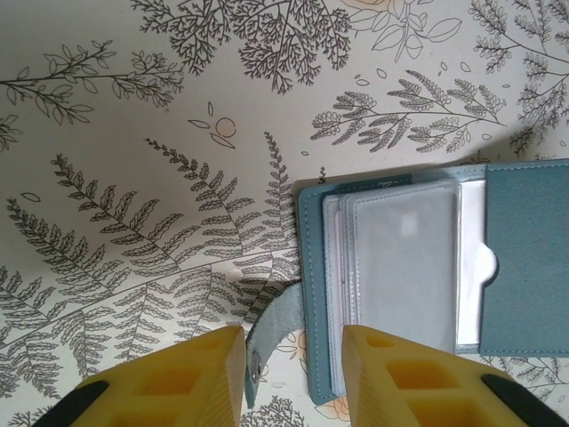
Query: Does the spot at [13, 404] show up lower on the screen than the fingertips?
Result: yes
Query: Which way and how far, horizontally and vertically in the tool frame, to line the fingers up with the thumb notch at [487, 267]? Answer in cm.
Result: right by 10.1, down by 3.0
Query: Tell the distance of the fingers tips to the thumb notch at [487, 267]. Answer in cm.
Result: 13.1
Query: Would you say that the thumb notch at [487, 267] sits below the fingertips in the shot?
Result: no
